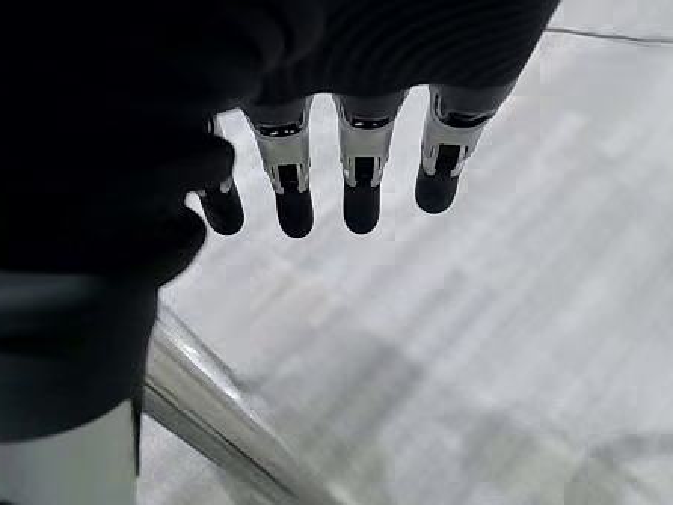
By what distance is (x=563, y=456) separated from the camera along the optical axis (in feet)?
1.947

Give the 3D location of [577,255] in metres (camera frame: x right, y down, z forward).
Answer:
(0.397, 0.008, 0.798)

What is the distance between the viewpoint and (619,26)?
121.6cm

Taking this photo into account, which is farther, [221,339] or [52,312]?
[221,339]

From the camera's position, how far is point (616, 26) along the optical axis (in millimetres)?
1219

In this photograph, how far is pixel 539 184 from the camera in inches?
37.19

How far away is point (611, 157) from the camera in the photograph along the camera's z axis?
3.036 feet

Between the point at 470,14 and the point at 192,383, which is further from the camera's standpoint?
the point at 192,383

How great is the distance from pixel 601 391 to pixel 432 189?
60.2cm

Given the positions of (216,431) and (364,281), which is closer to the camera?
(216,431)

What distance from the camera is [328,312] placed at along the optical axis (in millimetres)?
918

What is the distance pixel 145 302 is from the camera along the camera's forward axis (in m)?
0.082

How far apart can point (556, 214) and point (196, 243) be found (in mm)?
900

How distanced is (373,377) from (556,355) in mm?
277

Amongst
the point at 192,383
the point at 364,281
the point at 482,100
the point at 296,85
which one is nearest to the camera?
the point at 296,85

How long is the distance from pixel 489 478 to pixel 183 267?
2.090ft

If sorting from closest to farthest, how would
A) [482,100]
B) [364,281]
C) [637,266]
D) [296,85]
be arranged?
[296,85], [482,100], [637,266], [364,281]

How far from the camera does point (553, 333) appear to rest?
714 mm

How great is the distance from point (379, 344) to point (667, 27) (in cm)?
100.5

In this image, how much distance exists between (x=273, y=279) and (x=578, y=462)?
0.676 m

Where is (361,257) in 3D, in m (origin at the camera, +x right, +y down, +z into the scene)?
(0.052, 0.013, 0.993)

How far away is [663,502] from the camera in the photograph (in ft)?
1.720

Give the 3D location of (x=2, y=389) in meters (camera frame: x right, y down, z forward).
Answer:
(-0.053, 0.022, 0.073)
